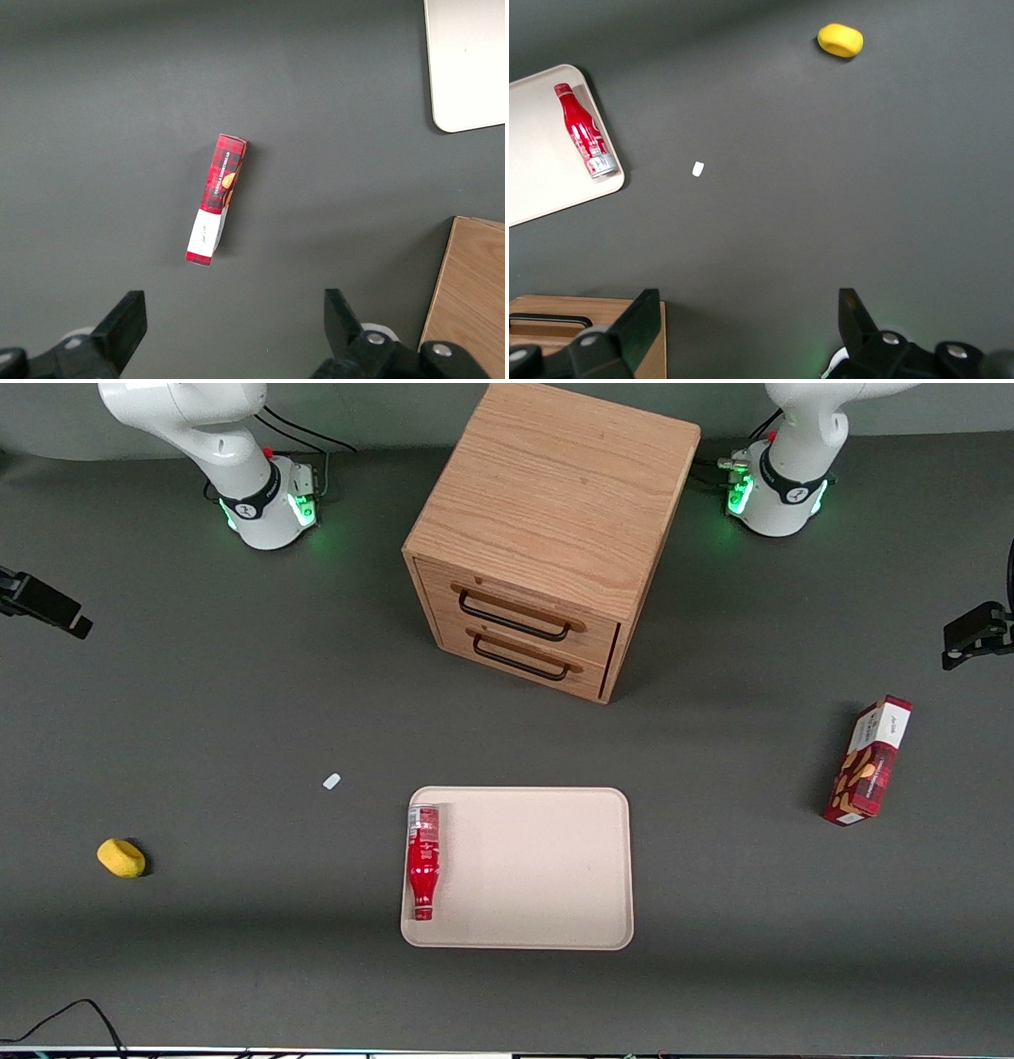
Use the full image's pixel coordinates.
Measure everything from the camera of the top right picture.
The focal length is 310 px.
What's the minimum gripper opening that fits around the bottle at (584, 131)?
Around 2.0 inches across.

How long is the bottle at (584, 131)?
That's around 7.5 inches.

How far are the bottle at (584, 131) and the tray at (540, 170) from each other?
About 6.2 inches apart.

